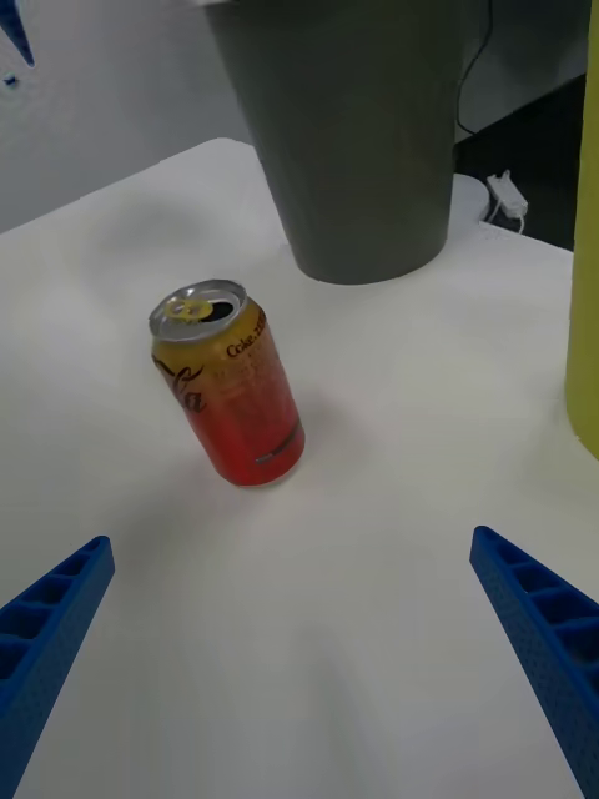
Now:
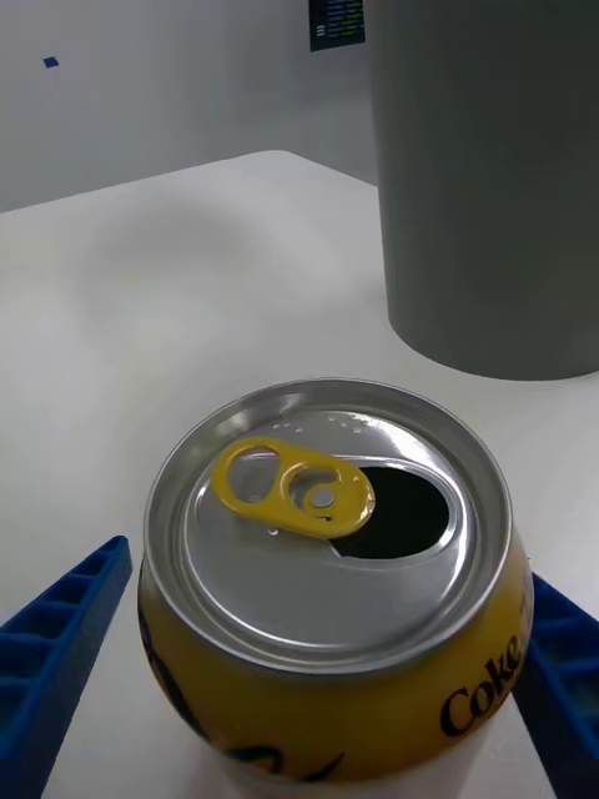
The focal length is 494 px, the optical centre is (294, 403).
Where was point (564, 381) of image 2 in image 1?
[399, 279]
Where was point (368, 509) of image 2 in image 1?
[210, 311]
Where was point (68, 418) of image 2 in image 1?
[100, 355]
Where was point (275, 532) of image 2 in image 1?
[184, 322]
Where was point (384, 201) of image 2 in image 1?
[269, 185]
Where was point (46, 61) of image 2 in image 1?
[7, 82]
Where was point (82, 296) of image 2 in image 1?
[90, 281]
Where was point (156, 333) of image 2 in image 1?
[146, 296]
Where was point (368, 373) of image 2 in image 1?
[282, 296]
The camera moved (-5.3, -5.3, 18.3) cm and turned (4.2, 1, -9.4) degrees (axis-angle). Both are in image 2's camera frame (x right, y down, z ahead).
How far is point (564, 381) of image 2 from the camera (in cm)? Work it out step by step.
Match in image 1: (399, 279)
Lens distortion: small
Corrected for the turn = (399, 279) rotated by (-4.2, -1, 9.4) degrees = (404, 335)
Parallax in x = 404 - 564 = -160 px
Pixels from centre = 404 - 294 = 110 px
Depth = (focal length · move right - pixels from centre · move ahead) / parallax = (494 · (-5.3) - 110 · 18.3) / (-160) = (-2618.2 - 2013) / (-160) = -4631.2 / (-160) = 28.9 cm
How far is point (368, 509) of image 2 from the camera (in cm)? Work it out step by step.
Match in image 1: (210, 311)
Lens distortion: small
Corrected for the turn = (210, 311) rotated by (-4.2, -1, 9.4) degrees = (215, 335)
Parallax in y = 335 - 509 = -174 px
Pixels from centre = 335 - 403 = -68 px
Depth = (focal length · move down - pixels from centre · move ahead) / parallax = (494 · (-5.3) - (-68) · 18.3) / (-174) = (-2618.2 - (-1244.4)) / (-174) = -1373.8 / (-174) = 7.9 cm
